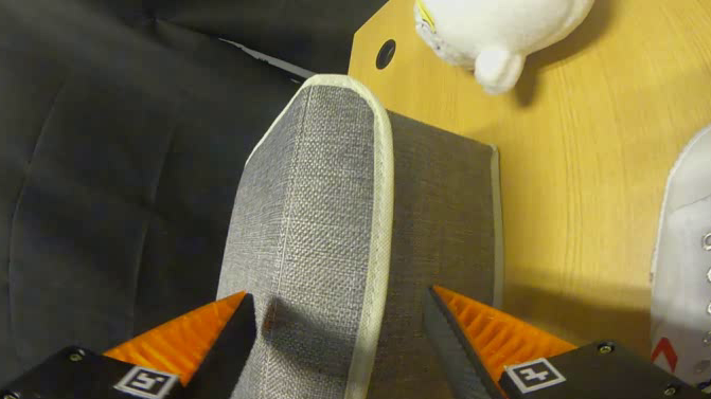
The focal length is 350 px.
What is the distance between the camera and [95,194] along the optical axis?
71.5 cm

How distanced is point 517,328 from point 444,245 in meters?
0.10

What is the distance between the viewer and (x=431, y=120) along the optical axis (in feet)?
1.24

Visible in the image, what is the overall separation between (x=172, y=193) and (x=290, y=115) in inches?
29.75

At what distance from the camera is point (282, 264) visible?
0.16 metres

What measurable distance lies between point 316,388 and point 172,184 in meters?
0.83

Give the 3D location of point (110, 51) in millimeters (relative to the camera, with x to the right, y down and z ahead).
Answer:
(-702, -461, 722)

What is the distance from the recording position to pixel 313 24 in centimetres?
74.3

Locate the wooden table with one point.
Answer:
[636, 80]

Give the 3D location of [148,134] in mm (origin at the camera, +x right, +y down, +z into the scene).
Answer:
(-547, -181, 789)

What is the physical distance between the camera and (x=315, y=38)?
80.7 centimetres

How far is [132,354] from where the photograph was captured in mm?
86

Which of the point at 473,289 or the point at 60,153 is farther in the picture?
the point at 60,153

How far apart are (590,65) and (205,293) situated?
0.94 m

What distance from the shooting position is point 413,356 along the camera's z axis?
17.8cm

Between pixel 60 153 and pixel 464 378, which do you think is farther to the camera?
pixel 60 153

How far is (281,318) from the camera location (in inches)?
6.04

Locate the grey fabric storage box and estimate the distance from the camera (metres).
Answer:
(339, 239), 0.159 metres
